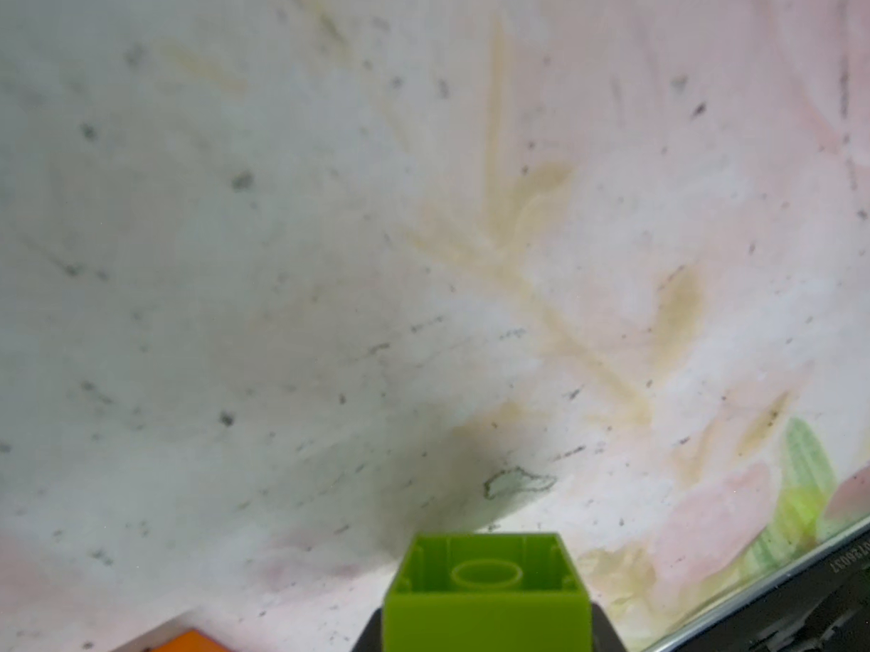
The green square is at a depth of 7.2 cm.
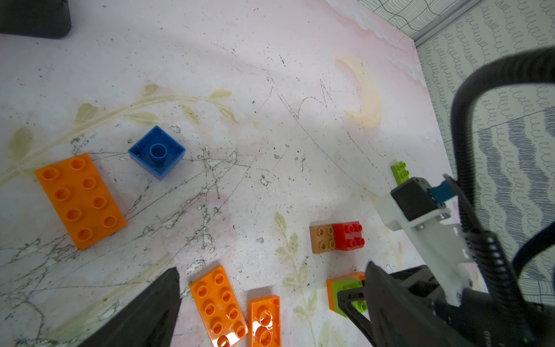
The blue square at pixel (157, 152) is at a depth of 17.4 cm.
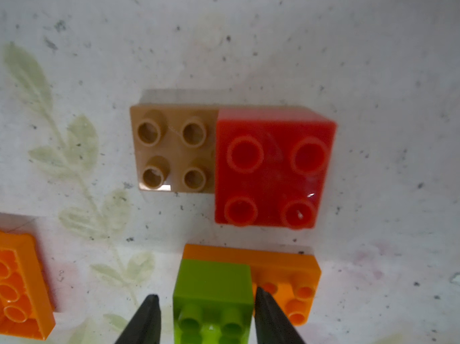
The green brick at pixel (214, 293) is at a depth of 9.1 cm.
